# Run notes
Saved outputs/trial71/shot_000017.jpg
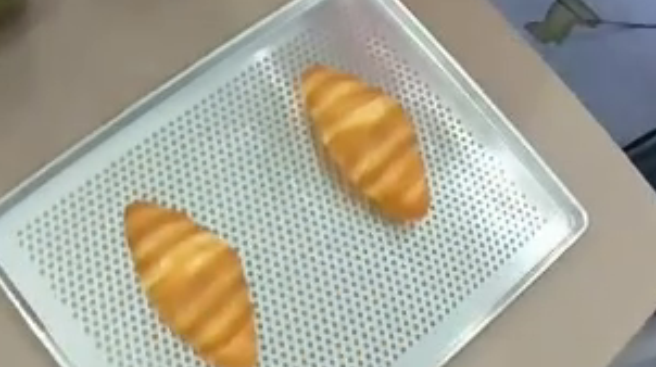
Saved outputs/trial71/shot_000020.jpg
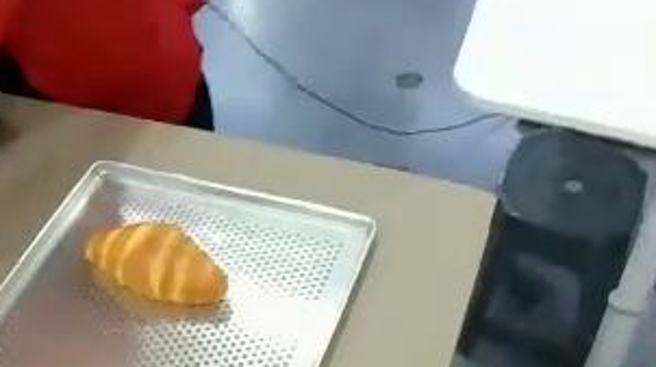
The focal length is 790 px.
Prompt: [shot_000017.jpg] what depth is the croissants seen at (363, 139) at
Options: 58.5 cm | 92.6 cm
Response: 58.5 cm

